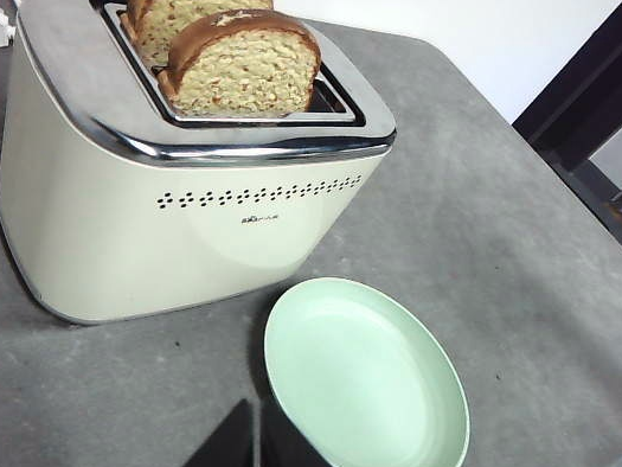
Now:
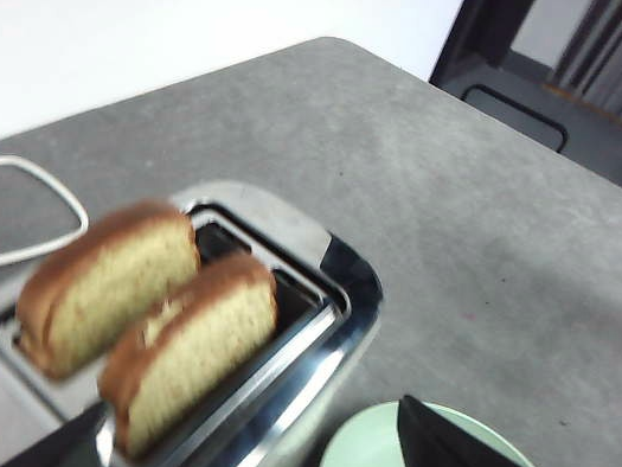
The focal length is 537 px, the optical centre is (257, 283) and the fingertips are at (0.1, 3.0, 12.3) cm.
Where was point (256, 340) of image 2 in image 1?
[287, 109]
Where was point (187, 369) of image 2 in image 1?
[235, 73]
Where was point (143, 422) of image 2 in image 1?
[189, 95]
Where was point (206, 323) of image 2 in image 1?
[263, 45]
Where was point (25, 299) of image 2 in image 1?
out of view
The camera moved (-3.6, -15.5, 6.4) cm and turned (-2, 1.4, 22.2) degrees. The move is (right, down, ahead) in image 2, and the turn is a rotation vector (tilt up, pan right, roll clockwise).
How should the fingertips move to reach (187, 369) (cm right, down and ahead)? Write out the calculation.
Match in image 1: (235, 73)
Lens distortion: small
With the camera's turn undone = (235, 73) rotated by (2, -1.4, -22.2) degrees = (139, 78)
Disparity in y = 78 - 369 = -291 px
Pixels from centre = 78 - 283 = -205 px
Depth = (focal length * move down - pixels from centre * move ahead) / disparity = (537 * (-15.5) - (-205) * 6.4) / (-291) = (-8323.5 - (-1312)) / (-291) = -7011.5 / (-291) = 24.1 cm
Right of the camera = (x - centre x) * depth / focal length = (187 - 257) * 24.1 / 537 = -3.1 cm
Down from the camera = (y - centre y) * depth / focal length = (369 - 283) * 24.1 / 537 = 3.9 cm
Offset = (right, down, depth) - fingertips = (-3.1, 3.9, 24.1) - (0.1, 3.0, 12.3) = (-3.2, 0.9, 11.8) cm
Between the fingers? no
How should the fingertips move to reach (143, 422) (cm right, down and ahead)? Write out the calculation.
Match in image 1: (189, 95)
Lens distortion: small
With the camera's turn undone = (189, 95) rotated by (2, -1.4, -22.2) degrees = (104, 116)
Disparity in y = 116 - 422 = -306 px
Pixels from centre = 116 - 283 = -167 px
Depth = (focal length * move down - pixels from centre * move ahead) / disparity = (537 * (-15.5) - (-167) * 6.4) / (-306) = (-8323.5 - (-1068.8)) / (-306) = -7254.7 / (-306) = 23.7 cm
Right of the camera = (x - centre x) * depth / focal length = (143 - 257) * 23.7 / 537 = -5.0 cm
Down from the camera = (y - centre y) * depth / focal length = (422 - 283) * 23.7 / 537 = 6.1 cm
Offset = (right, down, depth) - fingertips = (-5.0, 6.1, 23.7) - (0.1, 3.0, 12.3) = (-5.1, 3.1, 11.4) cm
Between the fingers? no
